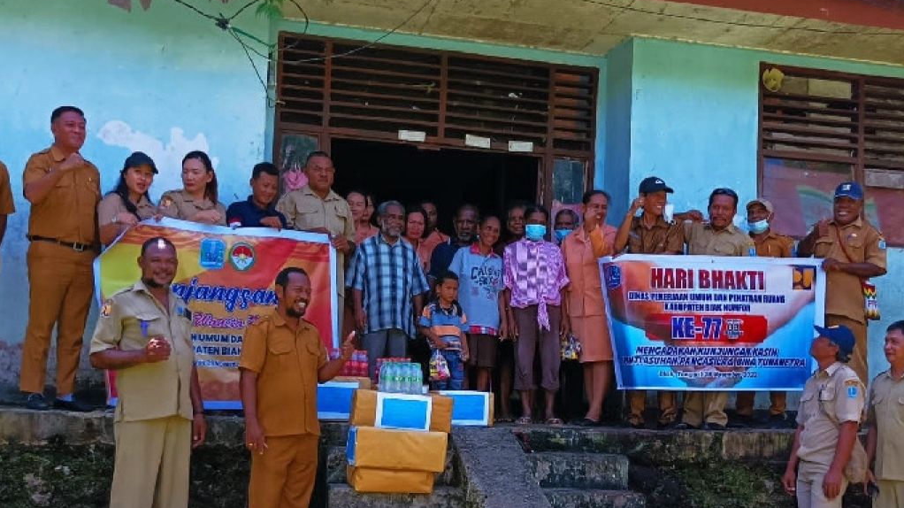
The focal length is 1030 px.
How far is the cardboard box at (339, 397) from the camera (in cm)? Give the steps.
Edges: (317, 388), (369, 387)
Actual size ~ 30.8 cm
Apparent size = sqrt((369 - 317)**2 + (388 - 387)**2) = 52 px
Distance = focal length * actual size / apparent size = 1030 * 30.8 / 52 = 610.1 cm
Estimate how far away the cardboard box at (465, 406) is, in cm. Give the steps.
Edges: (438, 393), (491, 393)
Actual size ~ 32.2 cm
Apparent size = 491 - 438 = 53 px
Distance = focal length * actual size / apparent size = 1030 * 32.2 / 53 = 625.8 cm
